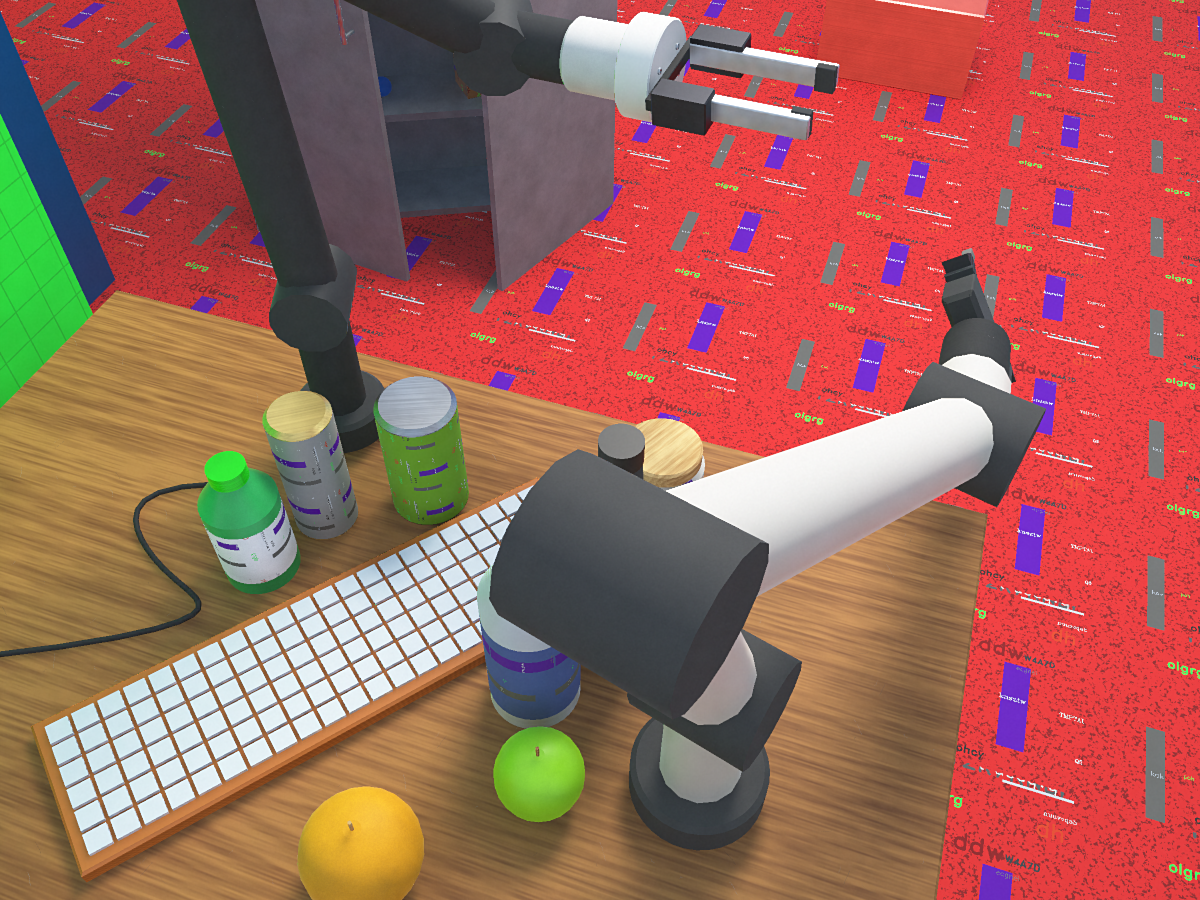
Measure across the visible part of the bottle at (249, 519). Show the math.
Real size ≈ 6.0 cm
Edge pixels: (209, 537), (283, 505)
Size in the image = √((283 - 209)² + (537 - 505)²) = 81 px
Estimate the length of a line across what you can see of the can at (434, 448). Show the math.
Real size ≈ 6.4 cm
Edge pixels: (383, 456), (462, 445)
Size in the image = √((462 - 383)² + (456 - 445)²) = 80 px
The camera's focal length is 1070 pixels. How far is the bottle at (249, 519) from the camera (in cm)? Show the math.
Depth = focal length × real size / size in the image = 1070 × 6.0 / 81 = 79.3 cm
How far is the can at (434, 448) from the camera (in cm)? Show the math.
Depth = focal length × real size / size in the image = 1070 × 6.4 / 80 = 85.6 cm
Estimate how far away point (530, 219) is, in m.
2.340
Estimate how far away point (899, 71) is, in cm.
292.3
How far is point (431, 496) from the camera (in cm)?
88.9
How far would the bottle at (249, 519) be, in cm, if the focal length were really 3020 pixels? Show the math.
Depth = focal length × real size / size in the image = 3020 × 6.0 / 81 = 223.7 cm
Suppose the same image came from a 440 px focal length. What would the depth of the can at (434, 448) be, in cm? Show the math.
Depth = focal length × real size / size in the image = 440 × 6.4 / 80 = 35.2 cm
